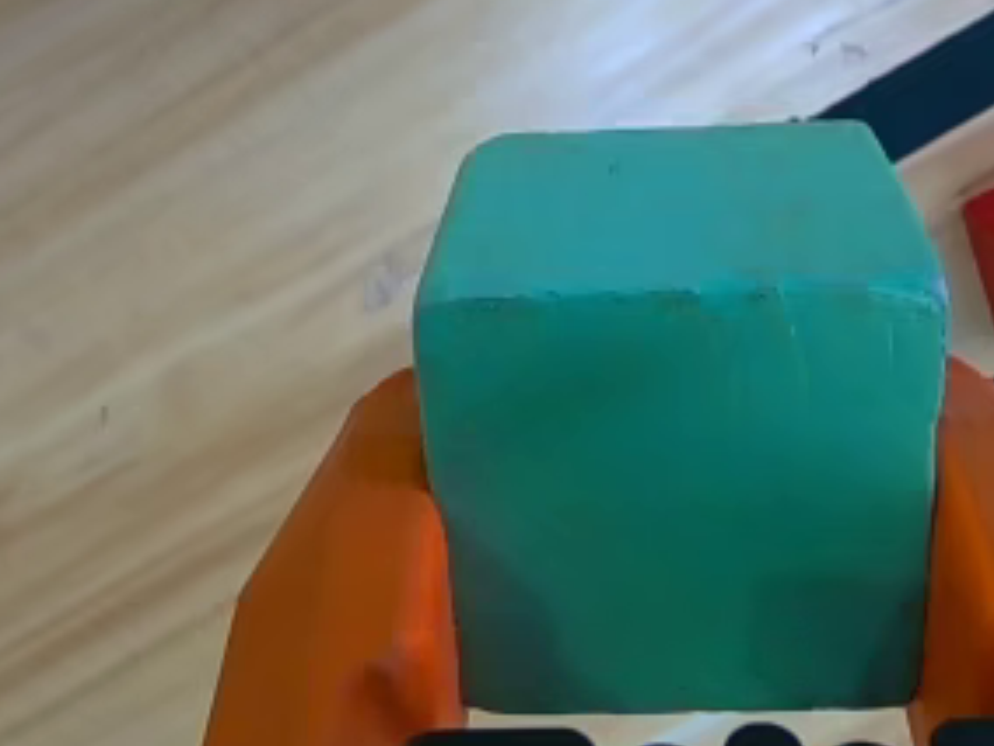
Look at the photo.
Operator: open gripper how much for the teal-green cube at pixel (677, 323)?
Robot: ~0.042 m.
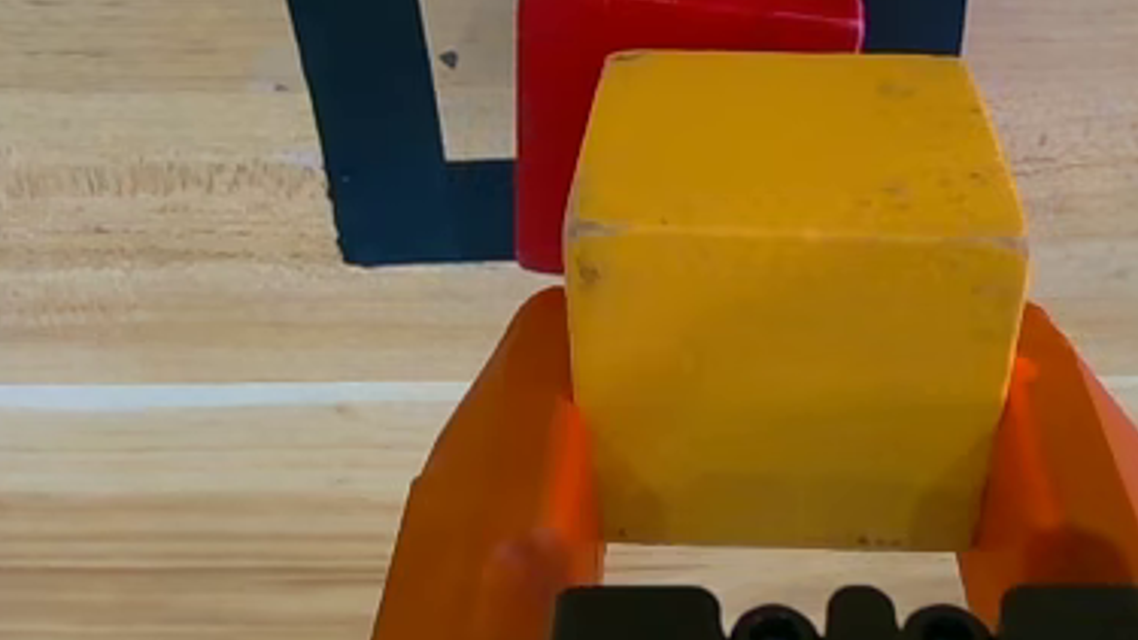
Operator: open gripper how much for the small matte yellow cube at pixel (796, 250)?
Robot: ~0.042 m.
